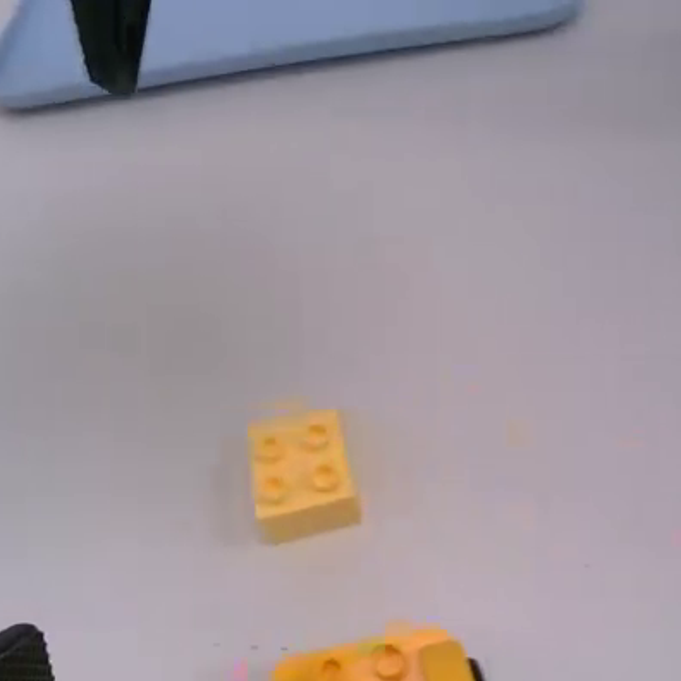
Could you tell me whether the yellow block would fit into a gap 2 centimeters wide?
a) No
b) Yes
a

What distance separates the yellow block from the camera?
a) 21.7 centimeters
b) 14.7 centimeters
a

